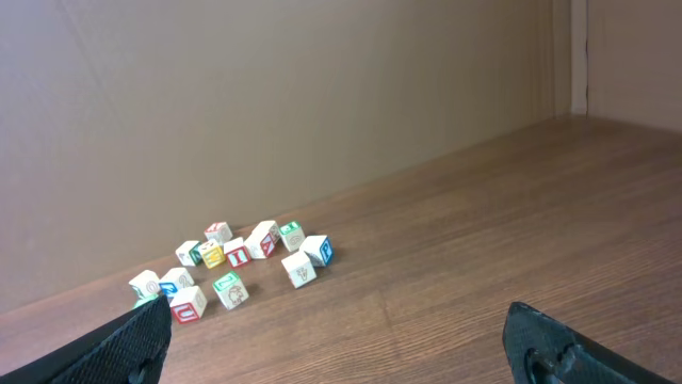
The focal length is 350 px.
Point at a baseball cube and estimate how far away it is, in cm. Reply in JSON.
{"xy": [228, 286], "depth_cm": 42.9}
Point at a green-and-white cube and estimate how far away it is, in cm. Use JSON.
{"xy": [290, 230], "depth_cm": 50.5}
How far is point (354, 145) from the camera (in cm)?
62.5
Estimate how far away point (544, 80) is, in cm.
64.1
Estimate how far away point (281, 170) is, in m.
0.62
